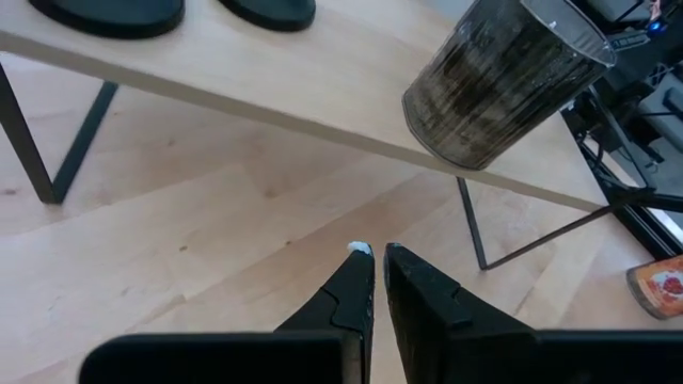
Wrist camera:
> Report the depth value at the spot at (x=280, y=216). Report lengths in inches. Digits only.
12.3
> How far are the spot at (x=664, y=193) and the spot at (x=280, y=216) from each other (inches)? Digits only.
24.2
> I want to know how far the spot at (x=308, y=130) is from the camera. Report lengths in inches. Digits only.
7.6
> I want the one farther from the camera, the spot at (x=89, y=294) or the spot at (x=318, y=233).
spot at (x=318, y=233)
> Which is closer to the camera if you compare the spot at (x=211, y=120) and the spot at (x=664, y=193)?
spot at (x=211, y=120)
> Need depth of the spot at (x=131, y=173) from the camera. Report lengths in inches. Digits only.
10.8
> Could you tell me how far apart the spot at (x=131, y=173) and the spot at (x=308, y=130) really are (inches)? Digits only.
6.8
